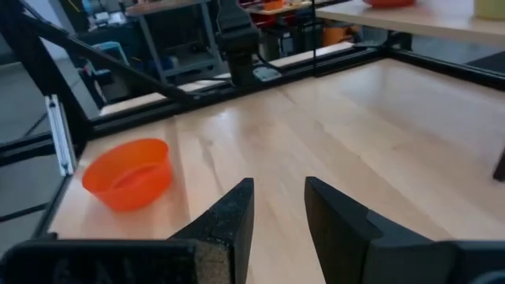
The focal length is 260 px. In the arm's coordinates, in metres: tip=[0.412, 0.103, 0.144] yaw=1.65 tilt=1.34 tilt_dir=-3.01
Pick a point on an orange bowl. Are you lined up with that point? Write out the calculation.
Orange bowl: at (127, 177)
Going straight down, the gripper lands: below the image
Offset right in the image ≈ -0.235 m
Offset up in the image ≈ 0.206 m
Image right, in the arm's axes = (cos(yaw), sin(yaw)) = (cos(1.65), sin(1.65)) = (-0.079, 0.997)
Image up, in the arm's axes = (-sin(yaw), cos(yaw)) = (-0.997, -0.079)
Move = offset right × image right + offset up × image up = -0.235 × (-0.079, 0.997) + 0.206 × (-0.997, -0.079) = (-0.187, -0.251) m
Goal = tip + move = (0.412, 0.103) + (-0.187, -0.251) = (0.225, -0.148) m
Length of the move = √((-0.187)² + (-0.251)²) = 0.313 m
Lined up (within 0.02 m)? 0.313 ≥ 0.02, so no
